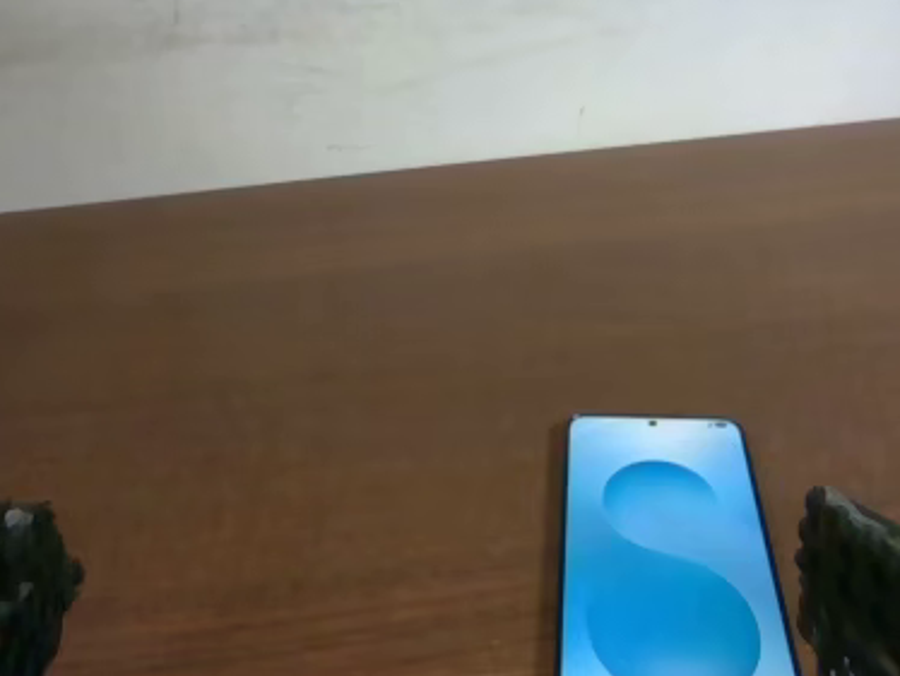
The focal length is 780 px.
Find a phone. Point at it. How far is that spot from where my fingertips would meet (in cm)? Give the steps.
Where the fingertips would meet: pixel (430, 543), depth ~ 9.5 cm
Phone: pixel (675, 633), depth ~ 25.6 cm
Ahead = object depth - fingertip depth = 25.6 - 9.5 = 16.1 cm
Right of the fingertips ~ 7.9 cm
Down from the fingertips ~ 8.7 cm
Straight-line distance = sqrt(ahead**2 + right**2 + down**2) = sqrt(16.1**2 + 7.9**2 + 8.7**2) = 19.9 cm
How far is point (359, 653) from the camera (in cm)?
27.0
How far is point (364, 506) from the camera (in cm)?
32.8
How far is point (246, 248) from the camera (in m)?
0.535
